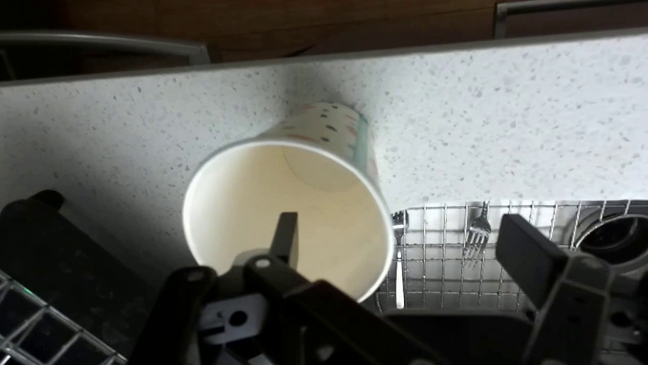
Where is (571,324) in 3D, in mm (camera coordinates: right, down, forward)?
(54, 31, 82)

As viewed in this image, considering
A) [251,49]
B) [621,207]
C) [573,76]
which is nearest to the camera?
[573,76]

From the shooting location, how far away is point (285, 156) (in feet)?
0.821

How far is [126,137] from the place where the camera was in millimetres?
271

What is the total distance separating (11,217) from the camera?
23.3 cm

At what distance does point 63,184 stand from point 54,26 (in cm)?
116.7

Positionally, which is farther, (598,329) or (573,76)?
(573,76)

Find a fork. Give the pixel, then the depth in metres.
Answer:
[478,233], 0.501 metres

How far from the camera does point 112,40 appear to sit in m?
0.321

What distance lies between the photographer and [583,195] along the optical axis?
0.235 meters

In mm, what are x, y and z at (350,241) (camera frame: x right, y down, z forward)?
(12, 29, 187)

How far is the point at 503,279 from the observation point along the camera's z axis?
54.0cm

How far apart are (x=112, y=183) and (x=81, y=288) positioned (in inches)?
3.36

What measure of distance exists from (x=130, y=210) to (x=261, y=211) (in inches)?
6.51

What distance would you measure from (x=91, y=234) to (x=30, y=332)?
105 millimetres

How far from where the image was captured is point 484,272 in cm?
54.1

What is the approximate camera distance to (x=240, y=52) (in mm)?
1112

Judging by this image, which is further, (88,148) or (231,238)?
(88,148)
